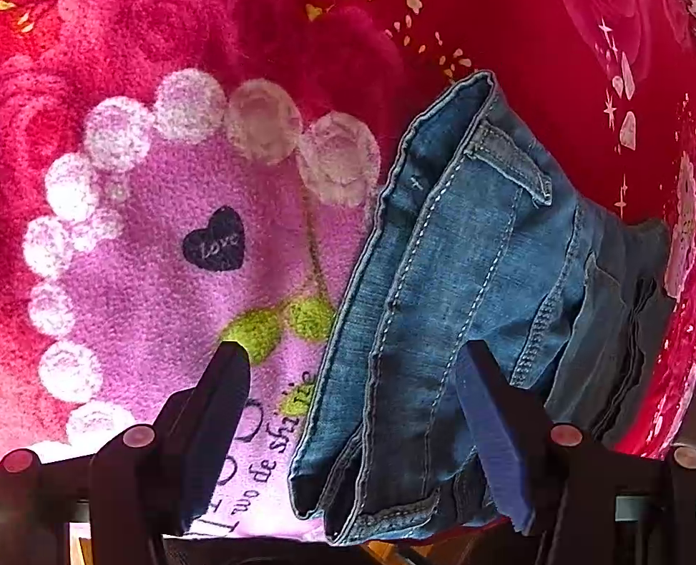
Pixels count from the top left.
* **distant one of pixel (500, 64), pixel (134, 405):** pixel (500, 64)
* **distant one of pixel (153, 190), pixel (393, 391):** pixel (393, 391)
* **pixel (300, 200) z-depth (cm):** 12.5
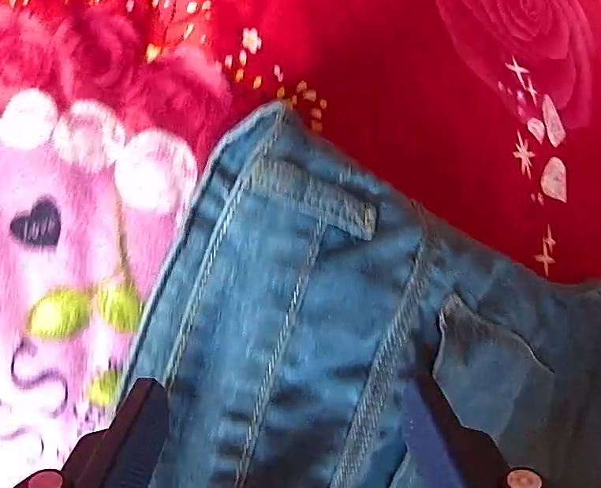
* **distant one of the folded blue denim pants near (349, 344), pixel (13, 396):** folded blue denim pants near (349, 344)
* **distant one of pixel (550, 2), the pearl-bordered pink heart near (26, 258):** pixel (550, 2)
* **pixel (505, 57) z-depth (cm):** 31.8
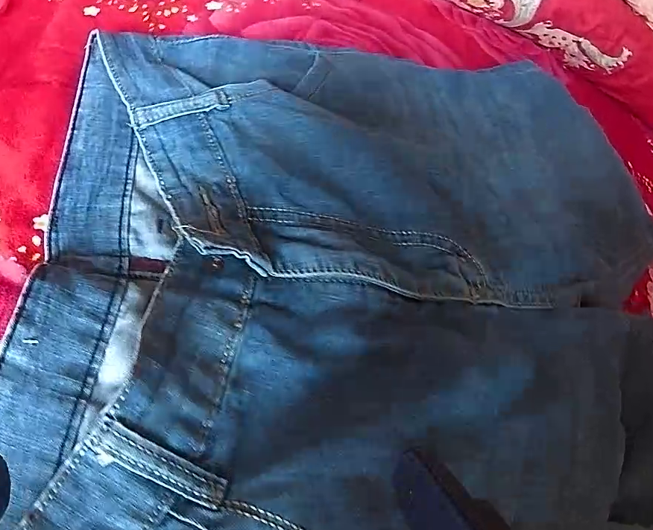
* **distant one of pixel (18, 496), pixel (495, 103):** pixel (495, 103)
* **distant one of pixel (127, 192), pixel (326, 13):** pixel (326, 13)
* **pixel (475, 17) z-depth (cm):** 50.9
